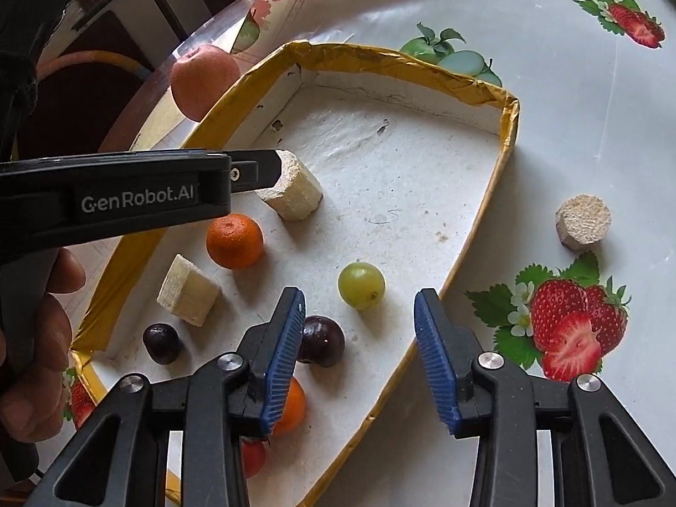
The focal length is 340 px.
<question>narrower than 0.044m, the green grape at (362, 281)? (yes/no)</question>
<answer>Yes.</answer>
